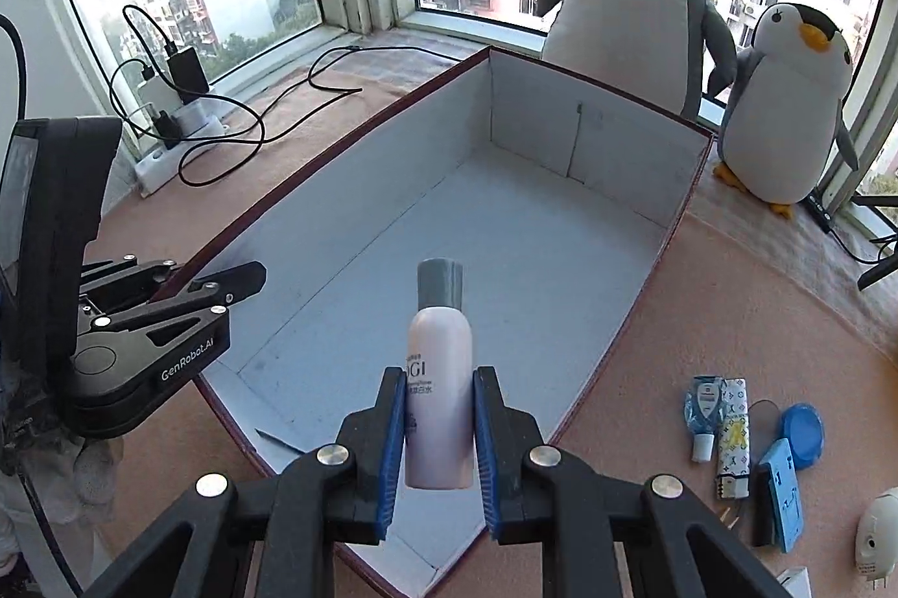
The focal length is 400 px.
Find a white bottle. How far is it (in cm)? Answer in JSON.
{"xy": [440, 398], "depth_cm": 10.7}
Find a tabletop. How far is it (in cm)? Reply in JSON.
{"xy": [727, 346], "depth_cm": 23.4}
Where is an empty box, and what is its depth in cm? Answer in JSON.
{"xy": [371, 241], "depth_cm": 30.4}
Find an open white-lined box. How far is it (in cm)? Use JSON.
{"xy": [600, 149], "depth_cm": 28.9}
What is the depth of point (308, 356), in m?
0.255
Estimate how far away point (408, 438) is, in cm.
10.6
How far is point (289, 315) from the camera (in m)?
0.268
